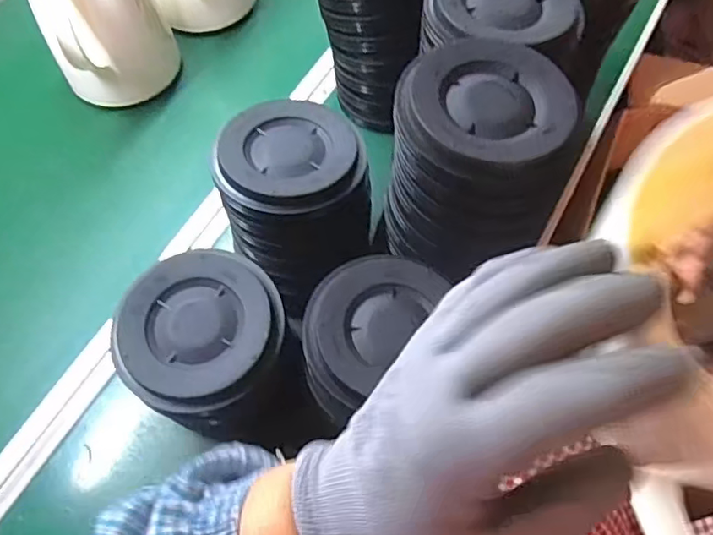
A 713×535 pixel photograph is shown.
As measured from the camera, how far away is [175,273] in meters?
0.466

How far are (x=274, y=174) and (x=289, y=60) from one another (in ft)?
1.362

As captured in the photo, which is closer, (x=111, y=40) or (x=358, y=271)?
(x=358, y=271)

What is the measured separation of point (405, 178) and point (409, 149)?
0.027 meters

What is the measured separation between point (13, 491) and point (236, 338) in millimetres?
245

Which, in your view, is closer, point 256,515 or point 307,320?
point 256,515

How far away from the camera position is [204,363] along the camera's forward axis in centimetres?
44.1

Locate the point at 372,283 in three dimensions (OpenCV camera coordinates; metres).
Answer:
(0.013, 0.014, 0.459)

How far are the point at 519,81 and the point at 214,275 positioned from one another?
0.279 m

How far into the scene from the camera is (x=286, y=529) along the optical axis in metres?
0.212

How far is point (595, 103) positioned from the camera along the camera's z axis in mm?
703

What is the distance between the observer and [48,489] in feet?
1.614

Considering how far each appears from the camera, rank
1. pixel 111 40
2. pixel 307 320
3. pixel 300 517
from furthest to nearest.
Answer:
pixel 111 40, pixel 307 320, pixel 300 517

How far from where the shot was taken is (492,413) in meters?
0.171

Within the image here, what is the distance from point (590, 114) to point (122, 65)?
1.772 ft

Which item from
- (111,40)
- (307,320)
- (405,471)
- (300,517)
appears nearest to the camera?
(405,471)

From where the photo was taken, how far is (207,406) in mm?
434

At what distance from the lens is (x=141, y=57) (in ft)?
2.217

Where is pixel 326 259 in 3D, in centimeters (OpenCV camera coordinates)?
(-4.6, -1.0, 90.3)

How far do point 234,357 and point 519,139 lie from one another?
26.4 cm

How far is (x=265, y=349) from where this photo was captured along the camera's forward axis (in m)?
0.449

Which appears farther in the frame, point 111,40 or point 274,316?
point 111,40

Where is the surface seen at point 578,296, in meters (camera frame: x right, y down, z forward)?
(0.068, 0.009, 0.177)
